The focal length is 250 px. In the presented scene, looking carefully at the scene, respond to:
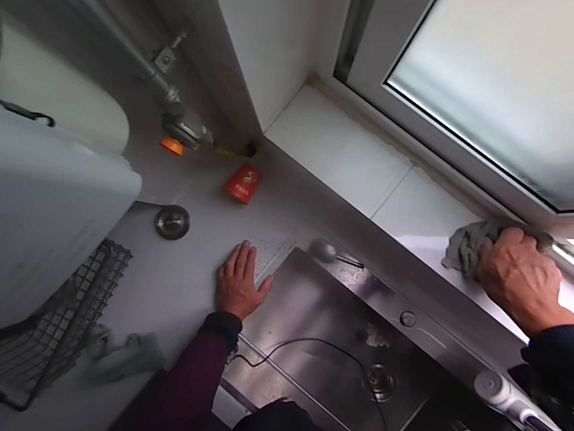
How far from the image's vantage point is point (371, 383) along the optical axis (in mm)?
846

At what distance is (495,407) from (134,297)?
0.856 metres

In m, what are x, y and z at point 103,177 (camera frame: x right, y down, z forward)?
(-0.106, -0.022, 0.142)

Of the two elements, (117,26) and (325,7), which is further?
(325,7)

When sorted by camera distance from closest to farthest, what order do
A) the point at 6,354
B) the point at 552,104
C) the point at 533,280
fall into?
the point at 533,280 < the point at 552,104 < the point at 6,354

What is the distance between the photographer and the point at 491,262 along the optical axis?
0.372 m

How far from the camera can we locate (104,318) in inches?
24.71

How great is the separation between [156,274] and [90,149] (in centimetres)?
59.7

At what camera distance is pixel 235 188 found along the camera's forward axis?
0.550 metres

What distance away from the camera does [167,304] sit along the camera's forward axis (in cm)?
65.2

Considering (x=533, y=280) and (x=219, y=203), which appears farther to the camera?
(x=219, y=203)

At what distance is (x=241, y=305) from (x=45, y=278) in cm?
45.3

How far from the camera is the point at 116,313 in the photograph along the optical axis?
0.625 metres

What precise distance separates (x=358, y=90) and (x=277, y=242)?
36.8cm

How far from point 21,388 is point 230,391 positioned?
18.28 inches

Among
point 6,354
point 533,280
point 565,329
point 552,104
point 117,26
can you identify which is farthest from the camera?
point 6,354

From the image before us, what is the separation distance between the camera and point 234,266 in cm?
57.5

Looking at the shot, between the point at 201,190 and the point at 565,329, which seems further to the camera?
the point at 201,190

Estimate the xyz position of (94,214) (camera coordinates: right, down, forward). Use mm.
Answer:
(-112, -1, 143)

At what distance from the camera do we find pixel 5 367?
1.891 ft

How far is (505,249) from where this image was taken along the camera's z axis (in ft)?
1.201

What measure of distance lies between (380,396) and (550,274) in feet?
2.222

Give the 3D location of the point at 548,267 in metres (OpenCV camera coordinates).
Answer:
(0.366, 0.073, 0.344)
